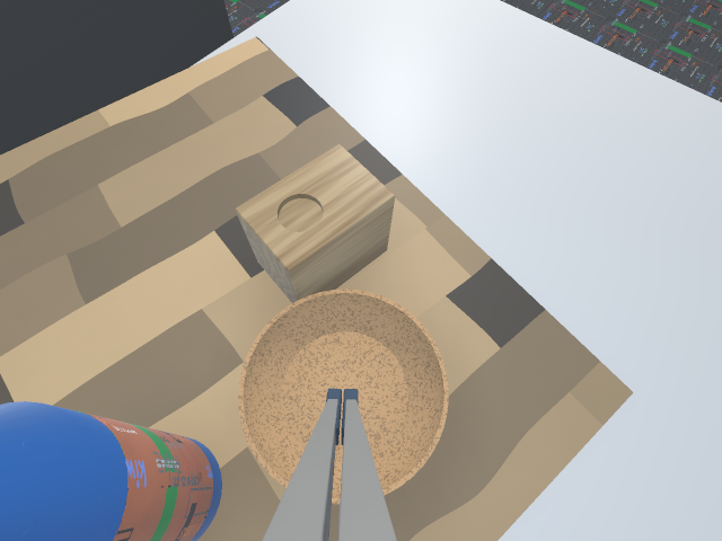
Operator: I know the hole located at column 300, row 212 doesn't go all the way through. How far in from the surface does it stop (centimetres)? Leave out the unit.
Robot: 0.4
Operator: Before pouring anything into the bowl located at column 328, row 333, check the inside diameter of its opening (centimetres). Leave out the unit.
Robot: 9.7
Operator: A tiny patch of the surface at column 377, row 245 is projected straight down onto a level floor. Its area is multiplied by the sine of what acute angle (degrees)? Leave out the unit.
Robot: 0
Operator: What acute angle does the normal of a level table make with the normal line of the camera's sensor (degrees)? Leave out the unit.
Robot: 26
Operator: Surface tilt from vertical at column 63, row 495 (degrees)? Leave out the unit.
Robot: 22
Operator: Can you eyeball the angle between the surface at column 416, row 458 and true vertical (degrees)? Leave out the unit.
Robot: 27
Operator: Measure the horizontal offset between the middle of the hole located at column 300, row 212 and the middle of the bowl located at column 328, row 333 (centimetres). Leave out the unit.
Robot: 8.2
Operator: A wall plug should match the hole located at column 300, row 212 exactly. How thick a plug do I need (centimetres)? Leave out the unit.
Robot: 2.3
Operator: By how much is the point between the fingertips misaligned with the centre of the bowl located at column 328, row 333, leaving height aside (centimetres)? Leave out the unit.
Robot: 1.0
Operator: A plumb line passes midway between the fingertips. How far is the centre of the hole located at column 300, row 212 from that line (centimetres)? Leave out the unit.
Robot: 9.2
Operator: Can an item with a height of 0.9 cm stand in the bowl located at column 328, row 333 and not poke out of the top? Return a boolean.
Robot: true
